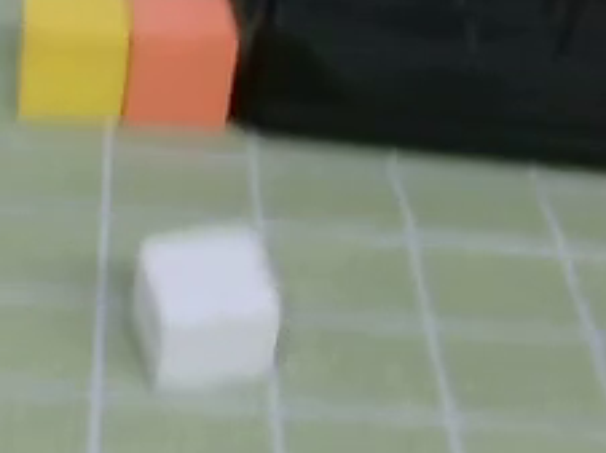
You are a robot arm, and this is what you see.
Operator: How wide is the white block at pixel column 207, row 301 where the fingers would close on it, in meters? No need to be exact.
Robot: 0.04
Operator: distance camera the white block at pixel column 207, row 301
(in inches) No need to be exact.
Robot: 17
